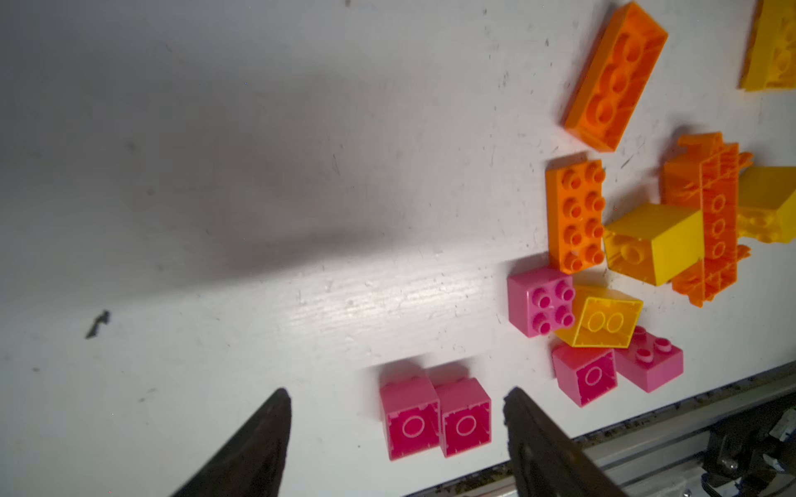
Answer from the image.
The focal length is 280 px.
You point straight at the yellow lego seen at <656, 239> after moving 151 millimetres to the right and 17 millimetres up.
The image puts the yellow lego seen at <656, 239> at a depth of 160 millimetres.
